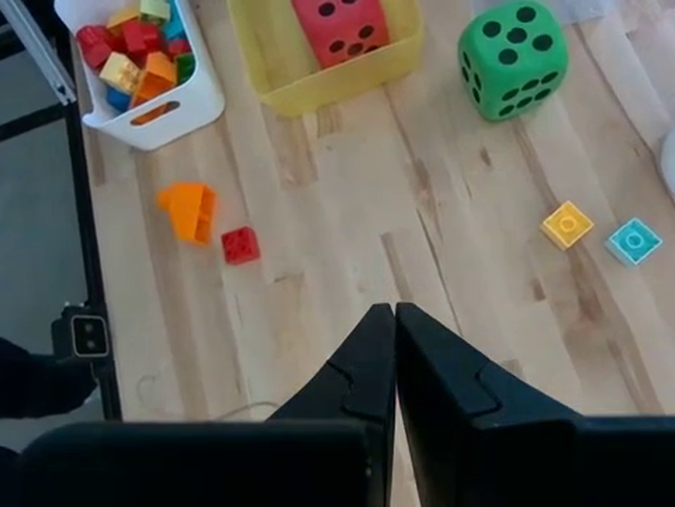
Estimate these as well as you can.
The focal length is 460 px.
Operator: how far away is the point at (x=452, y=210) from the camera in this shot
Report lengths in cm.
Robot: Approximately 46.1 cm.
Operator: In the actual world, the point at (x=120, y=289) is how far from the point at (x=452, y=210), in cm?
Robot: I'd say 37.5 cm.
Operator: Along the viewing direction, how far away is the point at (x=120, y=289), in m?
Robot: That's 0.525 m.
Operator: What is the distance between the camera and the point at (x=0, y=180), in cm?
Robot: Roughly 169.6 cm.
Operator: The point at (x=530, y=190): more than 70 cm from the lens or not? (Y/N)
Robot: N
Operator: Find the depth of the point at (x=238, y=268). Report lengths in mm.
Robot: 499 mm, roughly.
